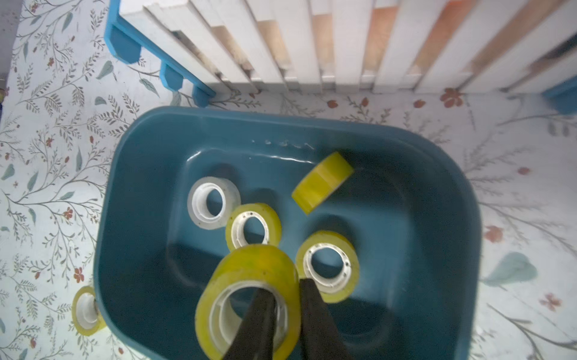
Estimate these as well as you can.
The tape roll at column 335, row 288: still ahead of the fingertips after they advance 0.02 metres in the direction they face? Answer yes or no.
Yes
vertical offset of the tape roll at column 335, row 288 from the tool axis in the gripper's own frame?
0.054 metres down
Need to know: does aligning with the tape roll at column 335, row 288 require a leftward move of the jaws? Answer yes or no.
No
